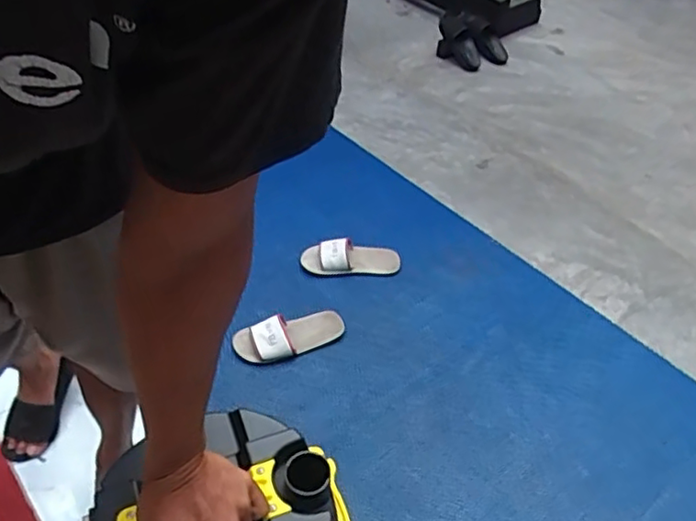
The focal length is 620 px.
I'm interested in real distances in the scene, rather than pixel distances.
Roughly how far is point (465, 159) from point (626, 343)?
0.74 metres

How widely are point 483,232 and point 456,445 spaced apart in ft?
2.07

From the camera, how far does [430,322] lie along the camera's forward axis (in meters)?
1.53

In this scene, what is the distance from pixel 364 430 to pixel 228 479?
72.4 cm

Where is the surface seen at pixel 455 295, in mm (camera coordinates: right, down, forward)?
(277, 91, 1583)

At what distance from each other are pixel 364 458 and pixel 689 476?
66.1cm

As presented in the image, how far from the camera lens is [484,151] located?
1946 millimetres

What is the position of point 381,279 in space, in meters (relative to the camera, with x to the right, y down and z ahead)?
(0.087, 0.049, 1.598)

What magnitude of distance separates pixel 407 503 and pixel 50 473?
2.286 feet

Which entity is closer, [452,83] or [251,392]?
[251,392]

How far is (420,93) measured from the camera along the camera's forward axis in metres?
2.14

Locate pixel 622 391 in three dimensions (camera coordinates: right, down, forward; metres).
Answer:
(0.617, 0.294, 1.385)

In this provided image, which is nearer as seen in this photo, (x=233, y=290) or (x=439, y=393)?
(x=233, y=290)

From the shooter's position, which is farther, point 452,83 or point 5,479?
point 452,83

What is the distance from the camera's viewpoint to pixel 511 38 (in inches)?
94.03

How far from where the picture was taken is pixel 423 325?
152.0cm

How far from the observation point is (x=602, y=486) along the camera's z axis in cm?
125.5

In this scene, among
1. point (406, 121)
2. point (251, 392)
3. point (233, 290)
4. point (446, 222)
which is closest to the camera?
point (233, 290)

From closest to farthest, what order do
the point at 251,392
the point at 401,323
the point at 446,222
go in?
the point at 251,392
the point at 401,323
the point at 446,222

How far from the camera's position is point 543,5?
2.44 meters

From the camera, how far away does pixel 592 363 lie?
1441 millimetres

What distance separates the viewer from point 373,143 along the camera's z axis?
190.6 cm

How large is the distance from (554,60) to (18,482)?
6.987 ft
